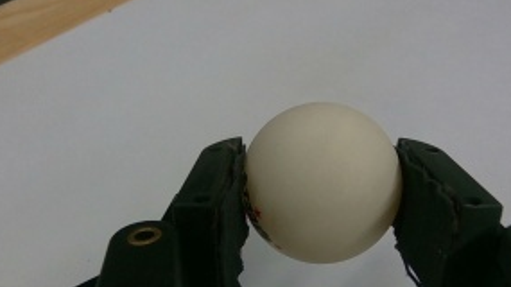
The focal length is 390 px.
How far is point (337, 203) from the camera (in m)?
0.09
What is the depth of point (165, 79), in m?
0.23
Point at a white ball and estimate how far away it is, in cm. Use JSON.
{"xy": [323, 173], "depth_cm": 8.9}
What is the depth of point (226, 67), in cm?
24.0
